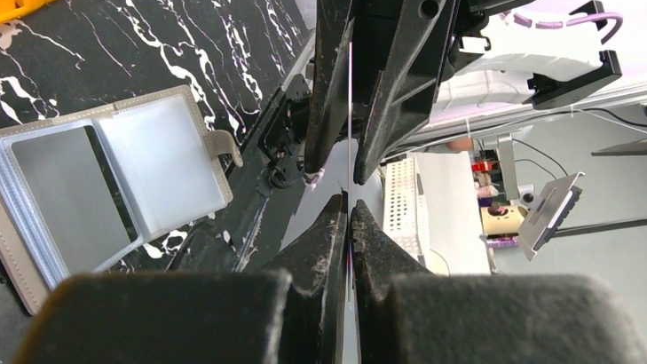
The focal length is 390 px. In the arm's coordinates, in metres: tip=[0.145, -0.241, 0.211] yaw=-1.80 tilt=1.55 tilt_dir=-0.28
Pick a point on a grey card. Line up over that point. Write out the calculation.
Grey card: at (82, 209)
Where the gripper would land: (11, 264)
Error right in the image ≈ 0.015 m
Error up in the image ≈ 0.040 m
Image right, in the arm's axes = (cos(yaw), sin(yaw)) = (cos(-1.80), sin(-1.80)) = (-0.227, -0.974)
Image up, in the arm's axes = (-sin(yaw), cos(yaw)) = (0.974, -0.227)
Move = error right · image right + error up · image up = 0.015 · (-0.227, -0.974) + 0.040 · (0.974, -0.227) = (0.036, -0.024) m
Goal = tip + move = (0.145, -0.241) + (0.036, -0.024) = (0.181, -0.265) m
Length of the move = √(0.036² + (-0.024)²) = 0.043 m
Lined up before moving (within 0.02 m)? 0.043 ≥ 0.02, so no
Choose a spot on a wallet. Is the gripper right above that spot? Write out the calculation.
Wallet: at (105, 173)
Where the gripper would land: (11, 264)
Error right in the image ≈ 0.020 m
Error up in the image ≈ 0.069 m
Image right, in the arm's axes = (cos(yaw), sin(yaw)) = (cos(-1.80), sin(-1.80)) = (-0.227, -0.974)
Image up, in the arm's axes = (-sin(yaw), cos(yaw)) = (0.974, -0.227)
Move = error right · image right + error up · image up = 0.020 · (-0.227, -0.974) + 0.069 · (0.974, -0.227) = (0.063, -0.035) m
Goal = tip + move = (0.145, -0.241) + (0.063, -0.035) = (0.208, -0.276) m
Length of the move = √(0.063² + (-0.035)²) = 0.072 m
Lined up (within 0.02 m)? 0.072 ≥ 0.02, so no
